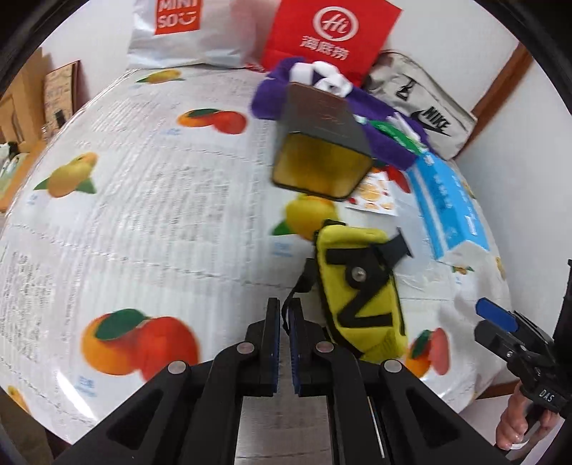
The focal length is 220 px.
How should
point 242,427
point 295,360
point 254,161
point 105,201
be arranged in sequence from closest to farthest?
point 295,360
point 242,427
point 105,201
point 254,161

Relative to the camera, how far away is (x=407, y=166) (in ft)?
0.939

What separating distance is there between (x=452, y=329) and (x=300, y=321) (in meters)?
0.216

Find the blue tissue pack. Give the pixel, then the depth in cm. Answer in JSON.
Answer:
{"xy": [447, 207], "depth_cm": 21.2}

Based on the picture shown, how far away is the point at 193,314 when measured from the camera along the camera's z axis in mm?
125

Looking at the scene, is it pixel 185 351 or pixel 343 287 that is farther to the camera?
pixel 343 287

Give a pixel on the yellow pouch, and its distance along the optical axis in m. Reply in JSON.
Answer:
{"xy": [358, 286], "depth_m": 0.144}

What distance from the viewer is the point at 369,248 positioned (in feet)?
0.509

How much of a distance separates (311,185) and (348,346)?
13.8cm

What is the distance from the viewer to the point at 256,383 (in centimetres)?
6.4

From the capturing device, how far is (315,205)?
7.81 inches

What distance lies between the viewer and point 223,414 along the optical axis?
0.047 meters

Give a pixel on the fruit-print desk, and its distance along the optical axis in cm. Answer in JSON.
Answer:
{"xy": [161, 215], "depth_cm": 14.6}

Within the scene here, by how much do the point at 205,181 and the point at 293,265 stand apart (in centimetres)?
10.3

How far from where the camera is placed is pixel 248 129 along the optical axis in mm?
222

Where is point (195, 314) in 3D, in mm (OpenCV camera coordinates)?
(-54, 41, 125)

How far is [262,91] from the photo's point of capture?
215 mm

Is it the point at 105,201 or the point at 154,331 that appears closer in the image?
the point at 154,331

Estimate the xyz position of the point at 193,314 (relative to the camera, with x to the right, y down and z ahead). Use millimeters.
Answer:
(-55, 41, 124)

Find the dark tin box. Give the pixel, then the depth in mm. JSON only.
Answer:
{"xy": [322, 143], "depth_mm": 150}

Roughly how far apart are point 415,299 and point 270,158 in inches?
8.01
